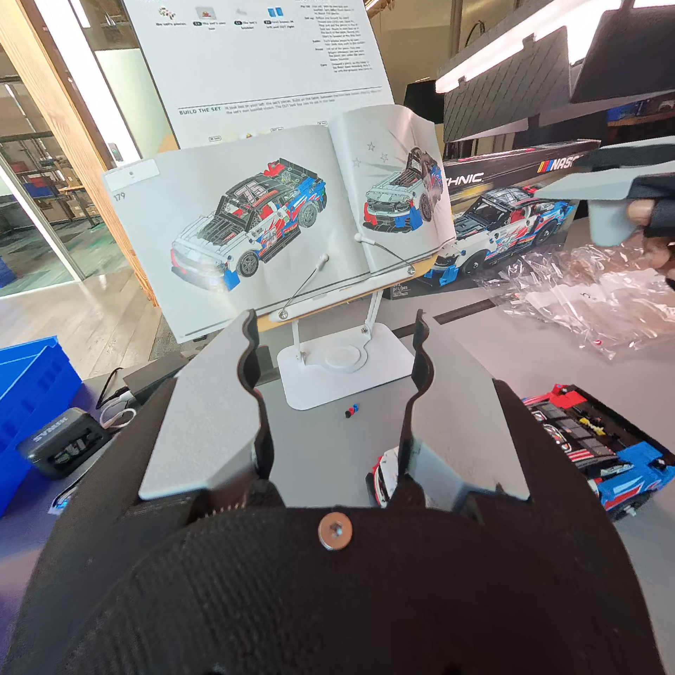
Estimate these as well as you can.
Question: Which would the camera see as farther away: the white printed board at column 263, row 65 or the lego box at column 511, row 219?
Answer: the lego box

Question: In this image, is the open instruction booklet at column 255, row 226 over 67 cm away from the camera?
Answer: no

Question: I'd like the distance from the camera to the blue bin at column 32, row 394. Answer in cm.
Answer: 43.3 cm

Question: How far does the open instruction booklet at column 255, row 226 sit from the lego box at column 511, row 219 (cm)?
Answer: 51.7 cm

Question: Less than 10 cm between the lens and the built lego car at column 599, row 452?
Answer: no

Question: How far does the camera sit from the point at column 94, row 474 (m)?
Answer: 0.063 m

